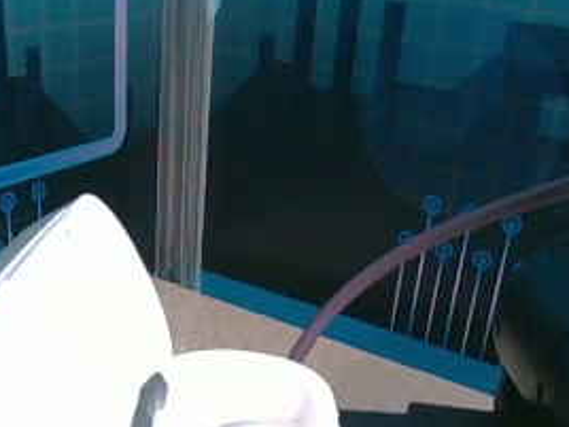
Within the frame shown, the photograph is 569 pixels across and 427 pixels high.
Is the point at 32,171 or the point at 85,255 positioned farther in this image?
the point at 32,171

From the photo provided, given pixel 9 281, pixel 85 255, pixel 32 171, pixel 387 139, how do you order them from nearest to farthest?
pixel 9 281 → pixel 85 255 → pixel 32 171 → pixel 387 139

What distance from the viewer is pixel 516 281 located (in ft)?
0.783

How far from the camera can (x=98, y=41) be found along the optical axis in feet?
2.504

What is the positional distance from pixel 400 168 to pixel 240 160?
175mm

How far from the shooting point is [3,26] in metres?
0.664

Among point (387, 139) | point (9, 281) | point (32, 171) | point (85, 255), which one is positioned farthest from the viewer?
point (387, 139)

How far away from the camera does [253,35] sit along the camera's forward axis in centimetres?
82.3

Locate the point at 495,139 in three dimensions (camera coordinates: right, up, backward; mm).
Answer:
(178, 61, -731)

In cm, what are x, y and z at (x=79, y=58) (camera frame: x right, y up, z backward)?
(-18.4, 13.7, -74.5)

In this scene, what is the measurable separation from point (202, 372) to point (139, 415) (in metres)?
0.023

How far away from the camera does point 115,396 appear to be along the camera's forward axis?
2.64 inches

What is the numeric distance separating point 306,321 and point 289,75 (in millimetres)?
245

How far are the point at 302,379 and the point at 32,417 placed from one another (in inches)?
1.97

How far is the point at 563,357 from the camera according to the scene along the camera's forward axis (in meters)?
0.199

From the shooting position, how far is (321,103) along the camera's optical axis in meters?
0.807

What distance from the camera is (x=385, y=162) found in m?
0.789

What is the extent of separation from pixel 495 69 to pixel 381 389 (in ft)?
0.929

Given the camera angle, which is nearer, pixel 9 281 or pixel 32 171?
pixel 9 281

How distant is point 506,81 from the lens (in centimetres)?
71.6

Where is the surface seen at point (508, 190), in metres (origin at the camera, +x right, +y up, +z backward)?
(0.191, 0.018, -0.736)

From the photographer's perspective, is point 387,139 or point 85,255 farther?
point 387,139

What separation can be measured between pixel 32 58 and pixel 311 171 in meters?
0.286
